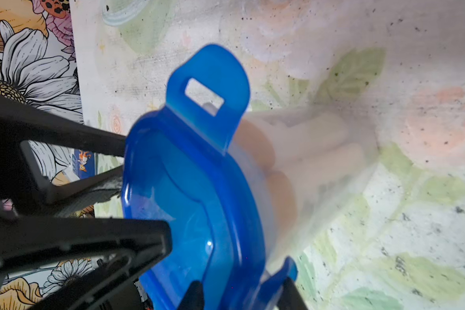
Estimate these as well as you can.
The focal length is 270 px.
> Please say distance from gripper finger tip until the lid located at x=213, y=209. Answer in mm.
28 millimetres.
